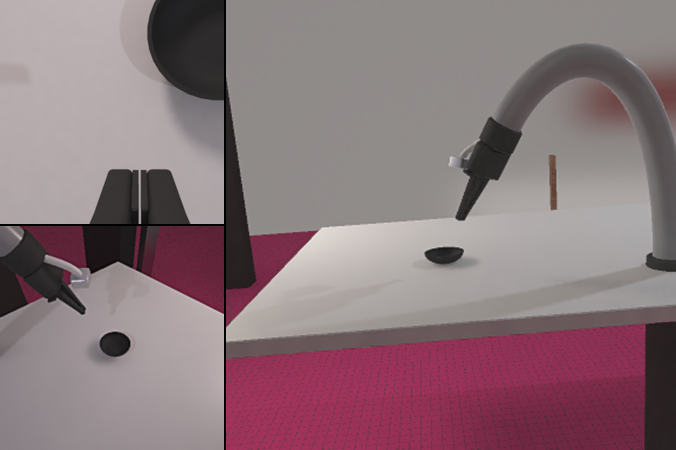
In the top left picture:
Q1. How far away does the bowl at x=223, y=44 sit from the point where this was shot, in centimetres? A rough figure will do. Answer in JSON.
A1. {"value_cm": 20}

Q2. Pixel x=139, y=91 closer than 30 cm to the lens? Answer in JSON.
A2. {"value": true}

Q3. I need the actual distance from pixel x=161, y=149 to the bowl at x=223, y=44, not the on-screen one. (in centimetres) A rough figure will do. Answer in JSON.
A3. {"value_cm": 8}

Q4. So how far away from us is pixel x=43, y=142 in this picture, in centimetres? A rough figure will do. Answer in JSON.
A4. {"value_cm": 24}

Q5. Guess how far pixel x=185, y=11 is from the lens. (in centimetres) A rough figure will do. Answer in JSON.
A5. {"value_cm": 21}

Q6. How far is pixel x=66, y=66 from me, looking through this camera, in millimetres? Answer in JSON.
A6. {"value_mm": 242}

